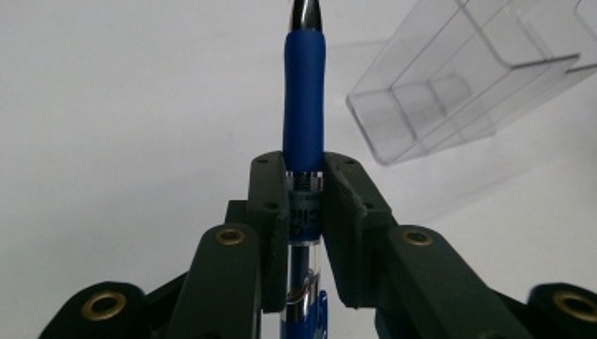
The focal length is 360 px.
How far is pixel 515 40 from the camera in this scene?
0.766ft

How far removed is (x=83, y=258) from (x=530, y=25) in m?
0.308

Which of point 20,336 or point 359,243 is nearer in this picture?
point 359,243

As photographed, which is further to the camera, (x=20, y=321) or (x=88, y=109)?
(x=88, y=109)

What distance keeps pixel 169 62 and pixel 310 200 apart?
0.553 feet

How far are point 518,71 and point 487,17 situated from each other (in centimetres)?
8.1

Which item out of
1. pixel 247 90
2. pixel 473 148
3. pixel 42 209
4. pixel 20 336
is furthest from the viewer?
pixel 473 148

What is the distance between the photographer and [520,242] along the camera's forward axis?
0.261 meters

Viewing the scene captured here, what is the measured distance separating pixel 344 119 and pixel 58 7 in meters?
0.194

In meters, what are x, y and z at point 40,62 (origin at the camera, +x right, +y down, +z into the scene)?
(-0.145, -0.061, 0.194)

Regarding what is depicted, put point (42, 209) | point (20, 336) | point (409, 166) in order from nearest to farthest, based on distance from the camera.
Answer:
point (20, 336), point (42, 209), point (409, 166)

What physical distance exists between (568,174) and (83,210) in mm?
363

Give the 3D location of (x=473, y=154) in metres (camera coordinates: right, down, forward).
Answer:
(0.134, -0.011, 0.284)

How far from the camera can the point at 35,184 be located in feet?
0.548

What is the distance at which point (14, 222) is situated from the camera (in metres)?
0.157

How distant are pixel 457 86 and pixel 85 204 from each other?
19.4 centimetres

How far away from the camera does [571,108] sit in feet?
1.183

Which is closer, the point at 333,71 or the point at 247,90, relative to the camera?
the point at 247,90

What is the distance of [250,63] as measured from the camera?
0.806ft

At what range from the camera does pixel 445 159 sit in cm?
27.1

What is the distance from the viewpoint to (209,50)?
0.238 m

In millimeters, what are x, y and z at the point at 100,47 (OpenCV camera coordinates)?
(-120, -74, 211)

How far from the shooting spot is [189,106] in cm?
21.5
